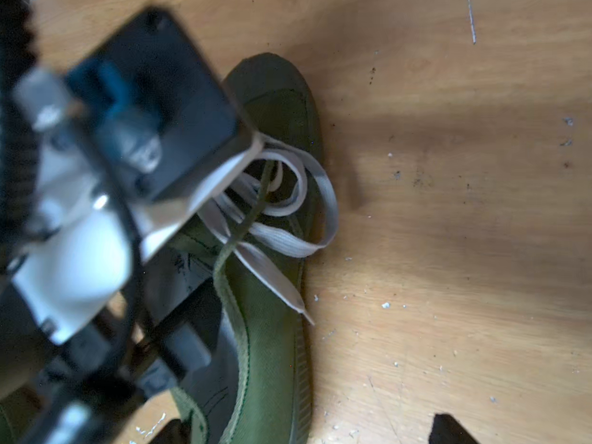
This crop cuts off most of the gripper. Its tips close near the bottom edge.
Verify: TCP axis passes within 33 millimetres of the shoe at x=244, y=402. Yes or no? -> No.
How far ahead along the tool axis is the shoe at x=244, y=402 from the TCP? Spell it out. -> Fifty-one millimetres.
